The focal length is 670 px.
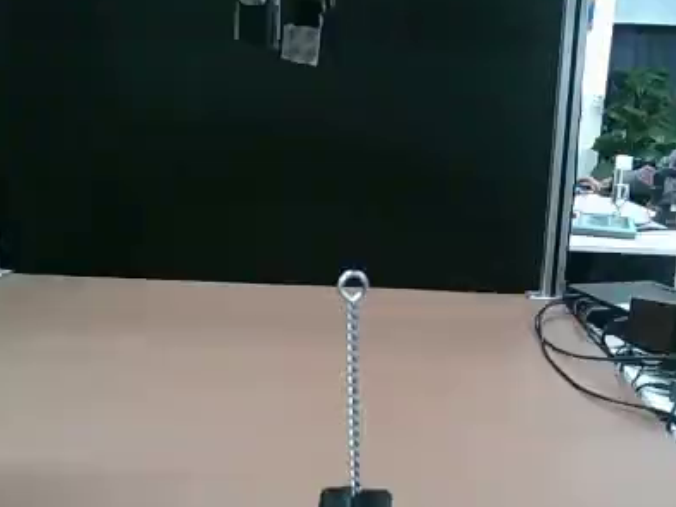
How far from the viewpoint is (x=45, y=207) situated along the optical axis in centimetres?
136.6

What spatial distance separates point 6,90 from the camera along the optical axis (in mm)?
1322

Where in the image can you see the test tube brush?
[351, 375]

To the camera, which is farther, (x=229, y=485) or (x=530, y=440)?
(x=530, y=440)

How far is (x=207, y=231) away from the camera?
1343 mm

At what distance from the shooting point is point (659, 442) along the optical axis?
0.697 metres

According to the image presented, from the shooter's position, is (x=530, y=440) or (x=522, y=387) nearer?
(x=530, y=440)

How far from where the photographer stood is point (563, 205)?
49.36 inches

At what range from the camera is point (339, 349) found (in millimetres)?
980

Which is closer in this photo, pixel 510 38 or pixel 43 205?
pixel 510 38

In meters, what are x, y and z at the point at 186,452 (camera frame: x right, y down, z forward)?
(-0.152, 0.202, 0.679)

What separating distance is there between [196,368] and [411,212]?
55.8 centimetres

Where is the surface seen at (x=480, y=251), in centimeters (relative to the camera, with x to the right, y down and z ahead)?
(28.0, -0.3, 128.7)

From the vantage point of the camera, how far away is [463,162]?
1.260m

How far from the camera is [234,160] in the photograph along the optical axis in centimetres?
130.8

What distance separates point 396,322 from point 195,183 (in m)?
0.496

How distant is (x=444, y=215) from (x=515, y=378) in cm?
47.2

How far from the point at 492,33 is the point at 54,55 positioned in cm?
81.1
